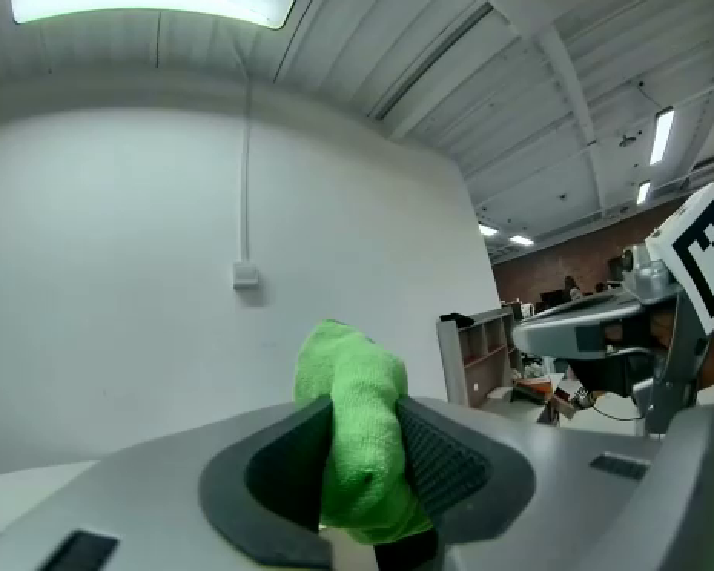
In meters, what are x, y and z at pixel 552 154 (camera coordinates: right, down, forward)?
(2.186, -1.483, 1.924)

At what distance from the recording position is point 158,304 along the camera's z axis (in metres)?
0.611

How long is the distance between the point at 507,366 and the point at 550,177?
108.40 inches

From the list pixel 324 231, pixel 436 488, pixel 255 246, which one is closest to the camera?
pixel 436 488

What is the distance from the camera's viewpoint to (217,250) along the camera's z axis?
29.58 inches

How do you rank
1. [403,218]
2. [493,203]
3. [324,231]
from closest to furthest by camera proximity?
[324,231], [403,218], [493,203]

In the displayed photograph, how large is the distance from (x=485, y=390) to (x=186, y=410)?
1.682m

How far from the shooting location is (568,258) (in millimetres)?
4229

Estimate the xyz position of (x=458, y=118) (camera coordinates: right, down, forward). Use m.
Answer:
(0.808, -1.339, 1.529)

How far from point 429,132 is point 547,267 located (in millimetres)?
5057

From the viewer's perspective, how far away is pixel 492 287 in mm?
1767

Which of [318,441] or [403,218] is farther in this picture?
[403,218]

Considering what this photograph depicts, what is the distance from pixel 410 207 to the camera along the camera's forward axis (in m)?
1.391

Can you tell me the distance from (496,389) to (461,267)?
923 mm

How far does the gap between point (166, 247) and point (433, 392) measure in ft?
4.443

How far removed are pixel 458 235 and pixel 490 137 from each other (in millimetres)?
1092

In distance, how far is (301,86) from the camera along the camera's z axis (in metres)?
1.141

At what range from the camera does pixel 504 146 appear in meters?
1.848

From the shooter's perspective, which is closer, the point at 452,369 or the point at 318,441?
the point at 318,441

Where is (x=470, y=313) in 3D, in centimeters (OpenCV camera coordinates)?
(77.8, 19.5, 148.4)

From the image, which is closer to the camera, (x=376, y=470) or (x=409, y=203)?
(x=376, y=470)

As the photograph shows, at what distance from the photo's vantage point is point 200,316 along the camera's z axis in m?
0.676

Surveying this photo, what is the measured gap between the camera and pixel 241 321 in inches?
29.41
